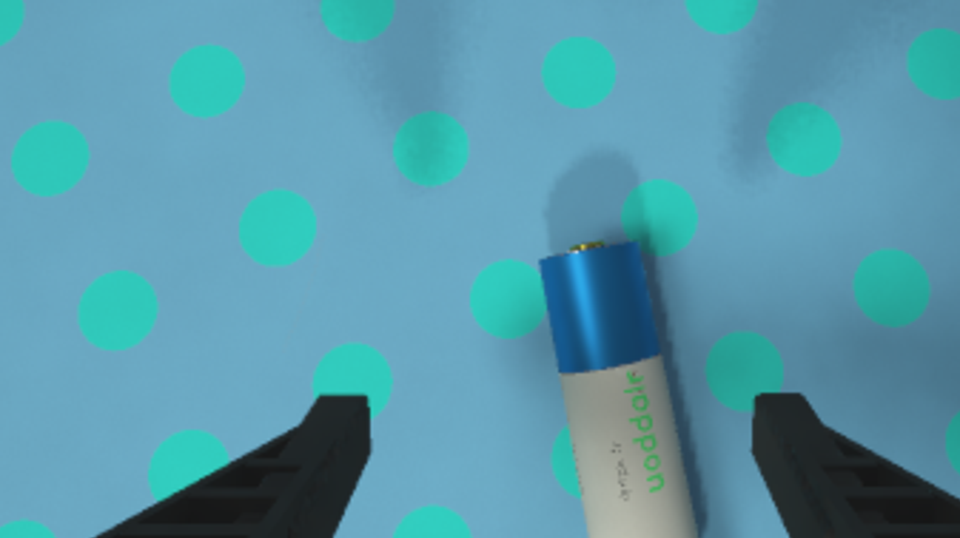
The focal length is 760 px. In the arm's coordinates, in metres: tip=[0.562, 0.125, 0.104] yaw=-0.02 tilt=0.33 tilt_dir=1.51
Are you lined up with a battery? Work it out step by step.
Battery: pixel (625, 439)
Going straight down, the gripper lands at: (558, 383)
Error right in the picture ≈ 0.012 m
Error up in the picture ≈ -0.008 m
Picture right, in the arm's axes = (cos(yaw), sin(yaw)) = (cos(-0.02), sin(-0.02)) = (1.000, -0.020)
Picture up, in the arm's axes = (-sin(yaw), cos(yaw)) = (0.020, 1.000)
Move = error right × picture right + error up × picture up = 0.012 × (1.000, -0.020) + (-0.008) × (0.020, 1.000) = (0.012, -0.008) m
New position = tip + move = (0.562, 0.125) + (0.012, -0.008) = (0.574, 0.117) m
Distance to move = √(0.012² + (-0.008)²) = 0.014 m
Lined up (within 0.02 m)? 0.014 < 0.02, so yes
